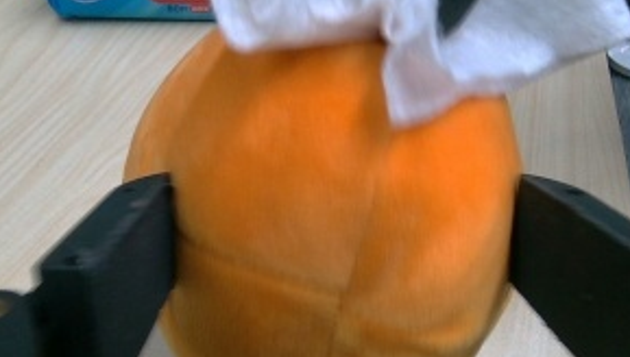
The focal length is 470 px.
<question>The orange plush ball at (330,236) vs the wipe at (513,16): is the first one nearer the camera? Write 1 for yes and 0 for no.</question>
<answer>1</answer>
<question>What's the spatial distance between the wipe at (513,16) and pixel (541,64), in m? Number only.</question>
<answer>0.012</answer>
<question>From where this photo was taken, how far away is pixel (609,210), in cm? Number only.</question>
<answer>8.2</answer>
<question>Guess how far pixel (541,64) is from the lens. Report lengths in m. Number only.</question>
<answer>0.105</answer>
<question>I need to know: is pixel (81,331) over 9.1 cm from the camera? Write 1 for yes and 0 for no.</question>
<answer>0</answer>
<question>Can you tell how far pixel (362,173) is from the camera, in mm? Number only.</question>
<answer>90</answer>
